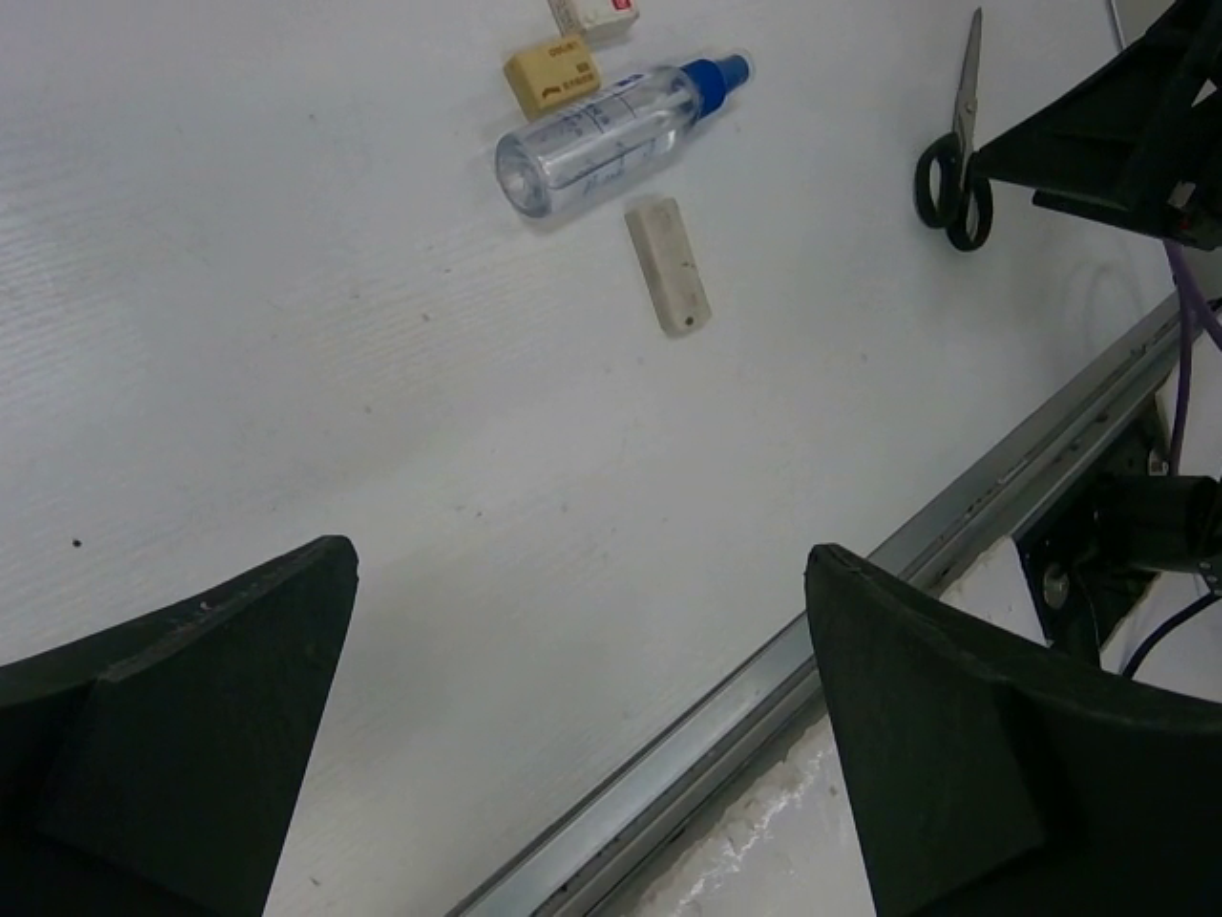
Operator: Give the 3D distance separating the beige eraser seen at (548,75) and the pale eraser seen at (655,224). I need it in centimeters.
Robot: 7.0
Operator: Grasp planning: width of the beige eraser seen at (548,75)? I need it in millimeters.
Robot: 22
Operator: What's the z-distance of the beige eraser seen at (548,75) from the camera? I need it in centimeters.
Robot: 28.2
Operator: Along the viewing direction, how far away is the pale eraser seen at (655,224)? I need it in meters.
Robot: 0.308
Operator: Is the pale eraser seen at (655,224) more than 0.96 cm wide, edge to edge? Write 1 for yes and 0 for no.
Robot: 1
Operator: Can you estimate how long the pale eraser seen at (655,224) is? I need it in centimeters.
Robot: 5.5
